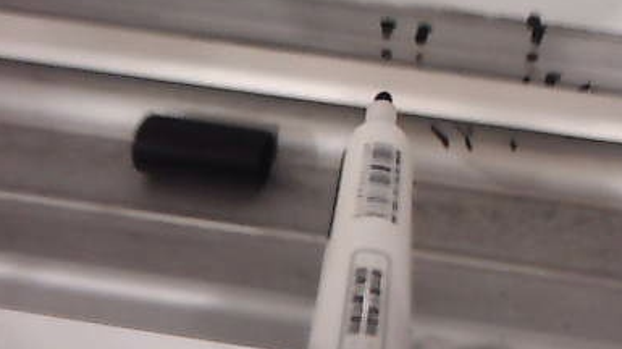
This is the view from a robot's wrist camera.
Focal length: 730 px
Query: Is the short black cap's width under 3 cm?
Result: Yes
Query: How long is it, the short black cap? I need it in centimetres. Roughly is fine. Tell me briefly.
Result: Around 4 cm long.
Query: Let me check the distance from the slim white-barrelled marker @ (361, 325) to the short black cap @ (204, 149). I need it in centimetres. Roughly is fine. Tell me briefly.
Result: ~9 cm
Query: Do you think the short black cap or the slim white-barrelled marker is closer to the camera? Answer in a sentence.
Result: It's the slim white-barrelled marker.
